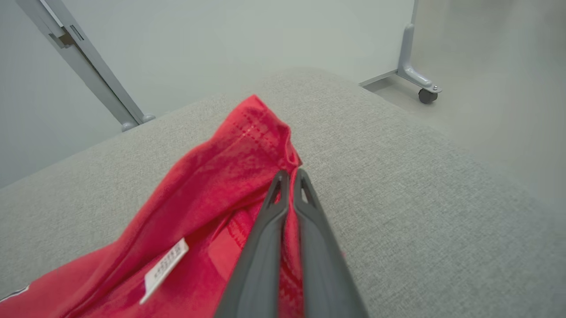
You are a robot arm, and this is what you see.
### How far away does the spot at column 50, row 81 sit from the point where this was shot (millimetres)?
Approx. 518 millimetres

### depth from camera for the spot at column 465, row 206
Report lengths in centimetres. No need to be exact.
Approx. 18 centimetres

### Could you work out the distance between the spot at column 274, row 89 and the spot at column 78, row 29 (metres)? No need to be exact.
Approx. 0.52 metres

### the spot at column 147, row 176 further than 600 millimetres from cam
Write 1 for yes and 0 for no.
0

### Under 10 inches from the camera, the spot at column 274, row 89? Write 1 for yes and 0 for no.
0

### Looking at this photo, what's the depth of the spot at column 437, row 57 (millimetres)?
Approx. 1072 millimetres

